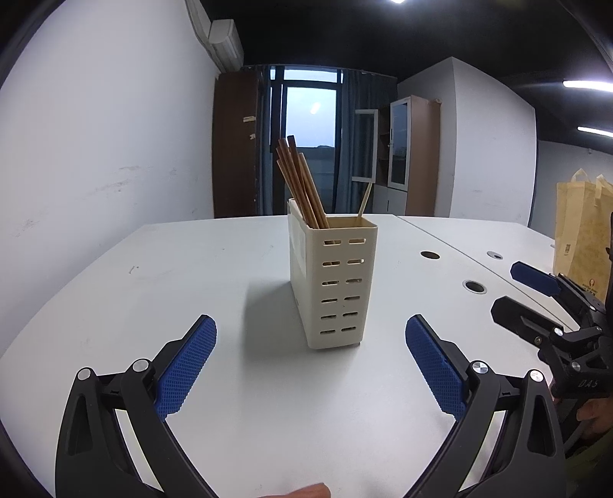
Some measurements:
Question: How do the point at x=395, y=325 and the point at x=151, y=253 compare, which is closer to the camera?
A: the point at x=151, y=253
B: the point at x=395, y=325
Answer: B

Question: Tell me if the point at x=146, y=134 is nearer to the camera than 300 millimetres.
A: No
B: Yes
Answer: A

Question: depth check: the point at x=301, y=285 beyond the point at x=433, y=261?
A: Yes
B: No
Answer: B

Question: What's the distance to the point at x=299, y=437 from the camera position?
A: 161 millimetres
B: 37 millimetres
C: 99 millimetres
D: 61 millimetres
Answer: A

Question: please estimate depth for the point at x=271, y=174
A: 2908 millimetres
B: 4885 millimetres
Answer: A

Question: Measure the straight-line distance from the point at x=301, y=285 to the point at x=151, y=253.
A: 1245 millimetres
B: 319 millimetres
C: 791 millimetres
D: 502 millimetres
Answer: D

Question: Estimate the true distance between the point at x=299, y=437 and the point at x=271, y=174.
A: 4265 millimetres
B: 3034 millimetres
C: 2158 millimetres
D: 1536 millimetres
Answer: B

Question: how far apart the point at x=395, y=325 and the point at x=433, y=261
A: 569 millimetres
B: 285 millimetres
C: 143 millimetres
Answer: B

